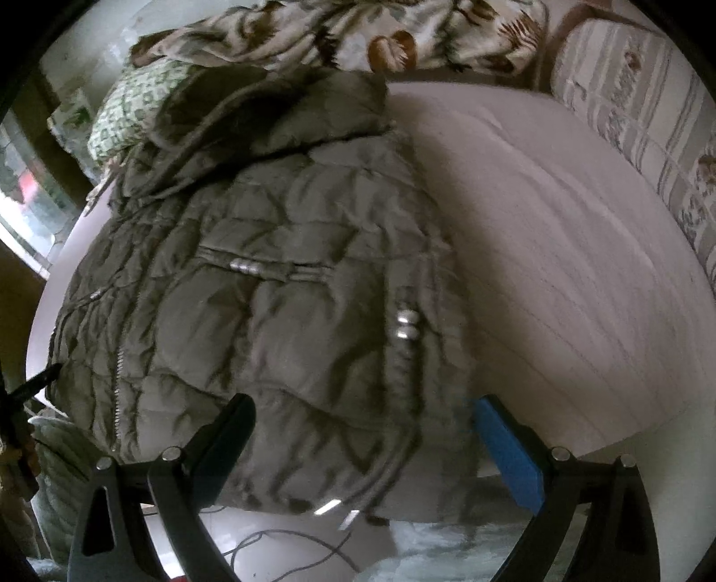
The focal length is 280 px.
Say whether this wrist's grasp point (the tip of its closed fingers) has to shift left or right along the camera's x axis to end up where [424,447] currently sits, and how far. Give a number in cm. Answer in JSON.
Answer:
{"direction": "right", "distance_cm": 2.8}

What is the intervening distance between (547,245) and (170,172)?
39.2 cm

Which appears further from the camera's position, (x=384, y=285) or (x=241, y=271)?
(x=241, y=271)

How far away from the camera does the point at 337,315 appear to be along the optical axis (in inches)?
5.90

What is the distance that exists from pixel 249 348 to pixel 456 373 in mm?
119

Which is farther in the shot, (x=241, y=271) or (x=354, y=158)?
(x=354, y=158)

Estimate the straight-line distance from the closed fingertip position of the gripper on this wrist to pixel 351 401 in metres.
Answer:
0.01

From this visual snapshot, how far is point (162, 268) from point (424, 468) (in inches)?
10.39

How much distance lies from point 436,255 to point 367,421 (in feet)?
0.34

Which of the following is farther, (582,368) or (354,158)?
(354,158)

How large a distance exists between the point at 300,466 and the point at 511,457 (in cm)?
9.9

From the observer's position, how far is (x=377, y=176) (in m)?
0.20

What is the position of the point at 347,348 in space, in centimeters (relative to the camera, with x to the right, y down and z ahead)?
(-0.8, 1.8, 14.1)

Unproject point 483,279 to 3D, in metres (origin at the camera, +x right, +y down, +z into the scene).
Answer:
(0.091, -0.027, 0.195)

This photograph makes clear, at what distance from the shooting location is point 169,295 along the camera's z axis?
184 millimetres

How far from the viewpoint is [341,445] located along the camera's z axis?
0.12 metres

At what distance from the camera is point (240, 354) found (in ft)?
0.52

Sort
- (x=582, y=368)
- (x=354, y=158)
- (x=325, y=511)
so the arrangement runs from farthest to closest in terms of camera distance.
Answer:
1. (x=354, y=158)
2. (x=582, y=368)
3. (x=325, y=511)

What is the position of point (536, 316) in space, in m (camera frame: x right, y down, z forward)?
(0.128, 0.001, 0.175)

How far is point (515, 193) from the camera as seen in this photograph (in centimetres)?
23.3

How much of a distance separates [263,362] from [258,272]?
6.9cm

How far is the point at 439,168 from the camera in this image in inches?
10.32

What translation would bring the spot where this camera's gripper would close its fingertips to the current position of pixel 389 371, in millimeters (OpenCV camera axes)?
(13, -7, 8)

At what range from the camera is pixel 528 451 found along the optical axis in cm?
6.7

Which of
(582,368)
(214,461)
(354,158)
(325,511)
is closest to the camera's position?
(214,461)

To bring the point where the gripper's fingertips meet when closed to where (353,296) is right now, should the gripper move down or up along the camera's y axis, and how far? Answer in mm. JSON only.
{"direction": "up", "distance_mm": 46}

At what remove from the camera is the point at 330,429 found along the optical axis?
12.9 centimetres
